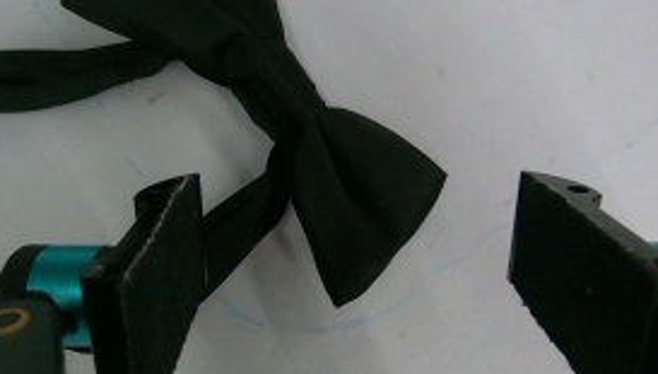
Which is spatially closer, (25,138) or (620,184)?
(25,138)

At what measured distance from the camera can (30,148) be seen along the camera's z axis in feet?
0.400

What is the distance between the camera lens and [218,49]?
11.2cm

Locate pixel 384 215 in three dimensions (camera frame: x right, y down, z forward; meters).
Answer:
(0.013, 0.007, 0.126)

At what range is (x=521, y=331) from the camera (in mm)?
145

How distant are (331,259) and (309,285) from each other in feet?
0.059

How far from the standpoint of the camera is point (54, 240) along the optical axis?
0.122 metres

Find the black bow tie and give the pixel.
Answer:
(275, 131)

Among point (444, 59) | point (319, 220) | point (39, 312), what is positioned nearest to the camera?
point (39, 312)

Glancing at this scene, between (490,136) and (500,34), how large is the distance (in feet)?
0.093

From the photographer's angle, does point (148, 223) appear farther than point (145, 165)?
No

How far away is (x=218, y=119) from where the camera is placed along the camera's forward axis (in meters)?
0.131

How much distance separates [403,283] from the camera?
0.139m

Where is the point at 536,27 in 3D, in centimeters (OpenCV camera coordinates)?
(5.8, -4.5, 15.0)

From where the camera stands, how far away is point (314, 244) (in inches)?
4.71

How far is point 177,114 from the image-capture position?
12.9cm
